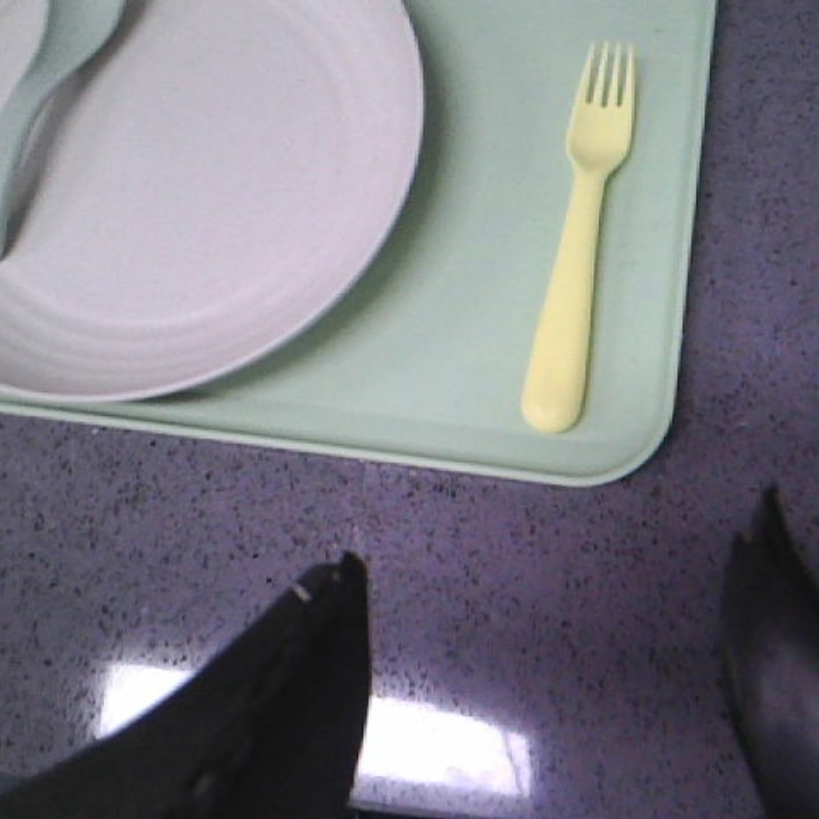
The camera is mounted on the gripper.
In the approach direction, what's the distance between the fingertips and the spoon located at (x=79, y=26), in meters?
Approx. 0.275 meters.
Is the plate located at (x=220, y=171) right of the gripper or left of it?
Left, I think.
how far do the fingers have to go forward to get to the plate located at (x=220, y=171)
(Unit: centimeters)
Roughly 25.0 centimeters ahead of the tips.
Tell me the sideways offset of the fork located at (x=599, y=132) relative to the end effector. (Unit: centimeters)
2.7 centimeters right, approximately.
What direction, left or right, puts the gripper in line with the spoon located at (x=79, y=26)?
Hmm, left.
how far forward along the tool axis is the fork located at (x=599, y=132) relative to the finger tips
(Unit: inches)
That'd be 9.9 inches.
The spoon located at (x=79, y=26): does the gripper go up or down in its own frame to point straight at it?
You'd move up.
